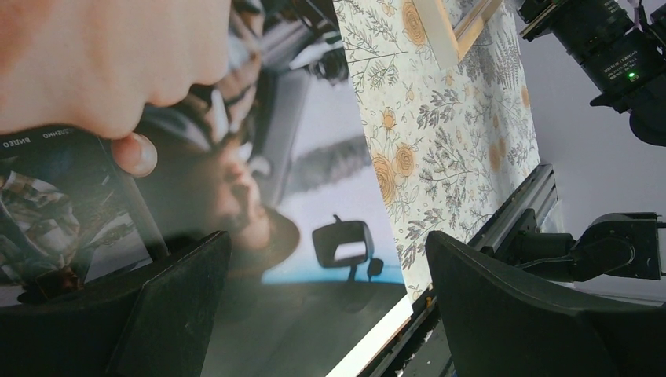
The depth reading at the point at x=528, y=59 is 25.0 inches.
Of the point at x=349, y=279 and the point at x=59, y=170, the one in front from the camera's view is the point at x=59, y=170.
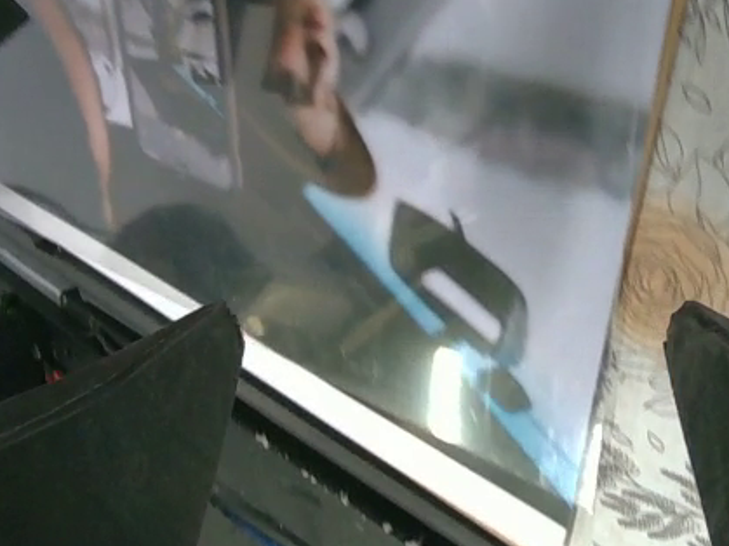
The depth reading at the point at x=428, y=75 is 8.0 inches.
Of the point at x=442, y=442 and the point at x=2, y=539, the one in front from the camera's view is the point at x=2, y=539.
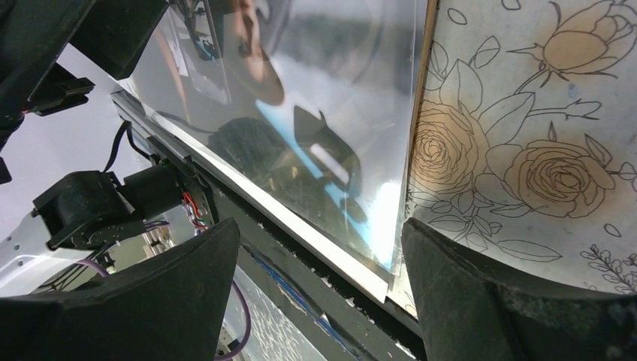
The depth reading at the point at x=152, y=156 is 18.7 inches.
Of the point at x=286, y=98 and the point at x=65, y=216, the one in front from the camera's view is the point at x=286, y=98.
